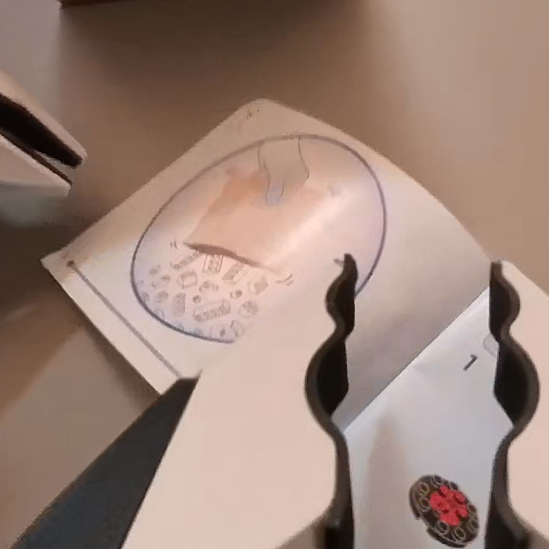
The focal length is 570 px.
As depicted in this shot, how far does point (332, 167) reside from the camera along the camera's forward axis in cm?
20.8

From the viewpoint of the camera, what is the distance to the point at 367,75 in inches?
9.51

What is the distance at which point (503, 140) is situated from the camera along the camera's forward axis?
0.691ft

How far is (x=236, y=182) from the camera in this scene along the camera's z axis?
0.22 m
